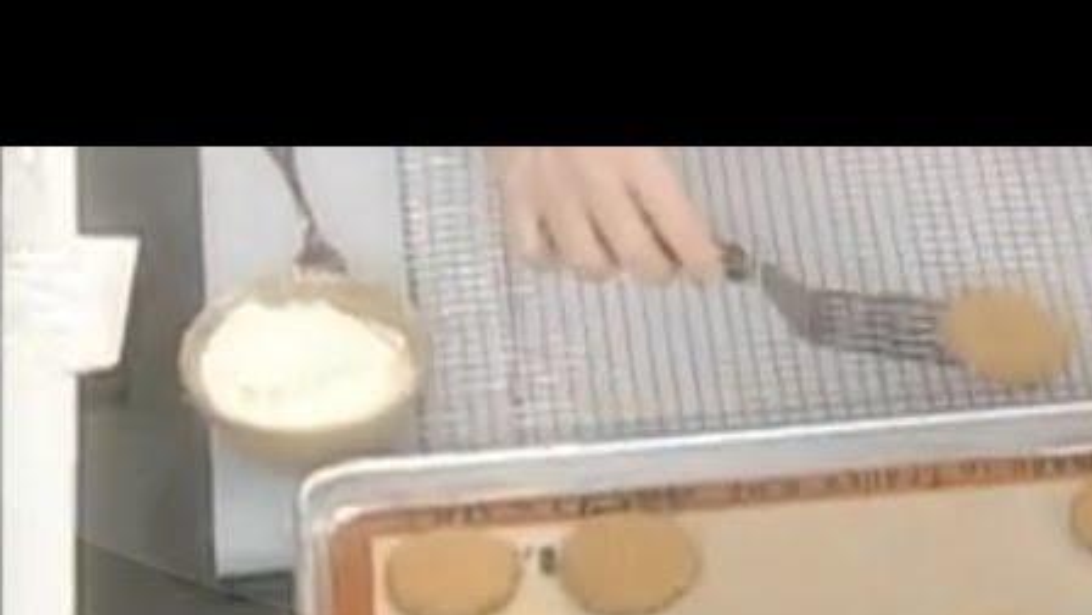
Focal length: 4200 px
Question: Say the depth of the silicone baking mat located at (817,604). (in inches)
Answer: 78.7 inches

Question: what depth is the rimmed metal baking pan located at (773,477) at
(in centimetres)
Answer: 202.3 centimetres

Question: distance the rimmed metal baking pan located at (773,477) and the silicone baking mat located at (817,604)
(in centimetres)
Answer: 6.8 centimetres

